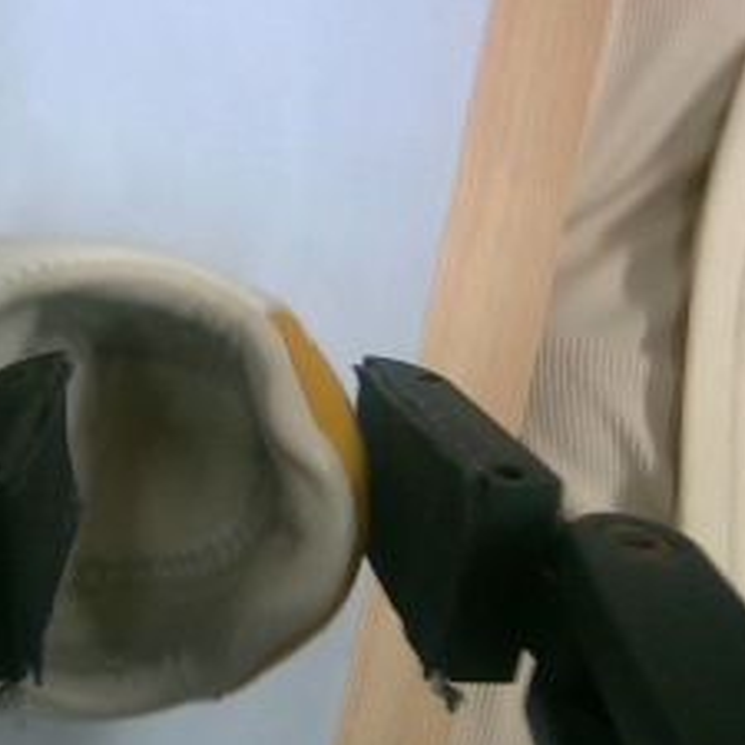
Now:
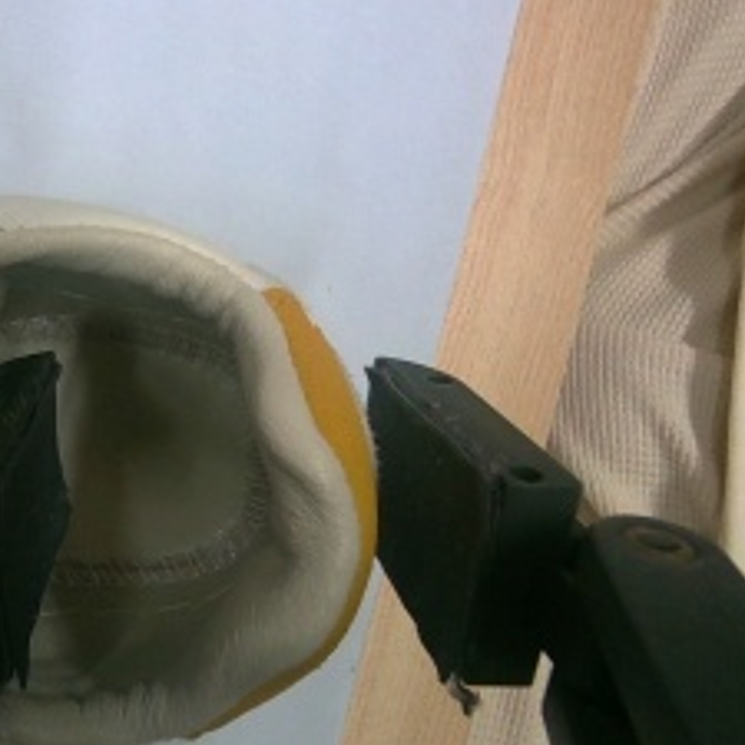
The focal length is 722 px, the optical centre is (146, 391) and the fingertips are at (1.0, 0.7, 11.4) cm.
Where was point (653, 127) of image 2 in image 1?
[605, 151]
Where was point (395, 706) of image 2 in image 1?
[386, 693]
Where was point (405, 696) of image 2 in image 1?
[395, 680]
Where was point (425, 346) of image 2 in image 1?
[404, 353]
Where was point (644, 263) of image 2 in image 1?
[601, 276]
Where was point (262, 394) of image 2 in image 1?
[269, 400]
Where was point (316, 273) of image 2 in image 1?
[304, 289]
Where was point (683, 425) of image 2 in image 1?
[641, 428]
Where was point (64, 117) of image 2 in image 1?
[76, 152]
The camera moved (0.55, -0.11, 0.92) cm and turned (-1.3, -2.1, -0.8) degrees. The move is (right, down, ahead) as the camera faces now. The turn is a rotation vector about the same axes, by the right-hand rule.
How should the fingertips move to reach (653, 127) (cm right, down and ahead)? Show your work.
In image 1: (605, 151)
Lens distortion: small
Without the rotation = (605, 151) rotated by (1.3, 2.1, 0.8) degrees = (650, 133)
Disparity in y = 133 - 127 = 6 px, too small to triangulate
Depth by eye ≈ 22.9 cm
Right of the camera ≈ 16.3 cm
Down from the camera ≈ -8.5 cm
Offset = (right, down, depth) - fingertips = (16.3, -8.5, 22.9) - (1.0, 0.7, 11.4) = (15.3, -9.2, 11.5) cm
Between the fingers? no
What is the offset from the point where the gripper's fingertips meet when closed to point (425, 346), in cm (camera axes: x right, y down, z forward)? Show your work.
In image 1: (404, 353)
Lens distortion: small
Without the rotation = (404, 353) rotated by (1.3, 2.1, 0.8) degrees = (435, 340)
Disparity in x = 435 - 425 = 10 px
Pixels from centre = 435 - 146 = 289 px
Depth = (focal length · move right - pixels from centre · move ahead) / disparity = (722 · 0.55 - 289 · 0.92) / 10 = (397.1 - 265.88) / 10 = 131.22 / 10 = 13.1 cm
Right of the camera = (x - centre x) · depth / focal length = (425 - 146) · 13.1 / 722 = 5.1 cm
Down from the camera = (y - centre y) · depth / focal length = (346 - 391) · 13.1 / 722 = -0.8 cm
Offset = (right, down, depth) - fingertips = (5.1, -0.8, 13.1) - (1.0, 0.7, 11.4) = (4.1, -1.5, 1.7) cm
Between the fingers? no
